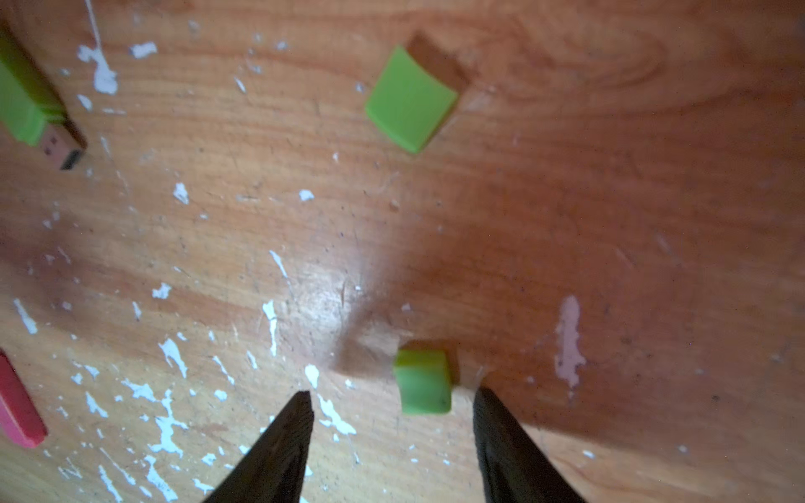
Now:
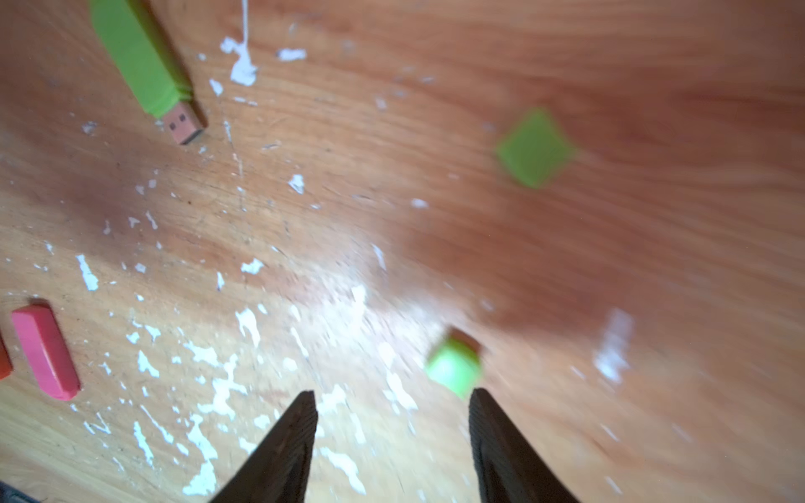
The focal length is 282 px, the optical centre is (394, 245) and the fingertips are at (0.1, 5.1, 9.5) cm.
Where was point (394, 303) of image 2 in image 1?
[306, 315]
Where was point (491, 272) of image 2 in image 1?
[402, 266]
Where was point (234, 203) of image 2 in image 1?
[129, 225]
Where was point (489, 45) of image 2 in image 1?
out of view
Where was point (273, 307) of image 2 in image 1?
[190, 333]
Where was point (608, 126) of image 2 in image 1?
[503, 56]
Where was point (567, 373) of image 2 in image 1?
[519, 382]
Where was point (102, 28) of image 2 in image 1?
out of view
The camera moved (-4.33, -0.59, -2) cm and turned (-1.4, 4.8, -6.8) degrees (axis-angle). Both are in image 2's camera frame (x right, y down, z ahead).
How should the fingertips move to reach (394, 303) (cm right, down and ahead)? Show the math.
Match in image 1: (306, 315)
Lens distortion: small
Corrected for the turn = (306, 315) rotated by (1.4, -4.8, 6.8) degrees = (272, 297)
Parallax in x = 272 - 394 = -122 px
Pixels from centre = 272 - 394 = -122 px
Depth = (focal length * move right - pixels from centre * move ahead) / parallax = (282 * (-4.33) - (-122) * (-2)) / (-122) = (-1221.06 - 244) / (-122) = -1465.06 / (-122) = 12.0 cm
Right of the camera ≈ 0.0 cm
Down from the camera ≈ 2.3 cm
From the fingertips = (right, down, depth) - fingertips = (0.0, 2.3, 12.0) - (0.1, 5.1, 9.5) = (-0.1, -2.8, 2.5) cm
Between the fingers? no
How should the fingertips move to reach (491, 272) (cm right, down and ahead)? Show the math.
Match in image 1: (402, 266)
Lens distortion: small
Corrected for the turn = (402, 266) rotated by (1.4, -4.8, 6.8) degrees = (376, 259)
Parallax in x = 376 - 491 = -115 px
Pixels from centre = 376 - 394 = -18 px
Depth = (focal length * move right - pixels from centre * move ahead) / parallax = (282 * (-4.33) - (-18) * (-2)) / (-115) = (-1221.06 - 36) / (-115) = -1257.06 / (-115) = 10.9 cm
Right of the camera = (x - centre x) * depth / focal length = (491 - 394) * 10.9 / 282 = 3.7 cm
Down from the camera = (y - centre y) * depth / focal length = (272 - 245) * 10.9 / 282 = 1.0 cm
From the fingertips = (right, down, depth) - fingertips = (3.7, 1.0, 10.9) - (0.1, 5.1, 9.5) = (3.6, -4.1, 1.4) cm
Between the fingers? no
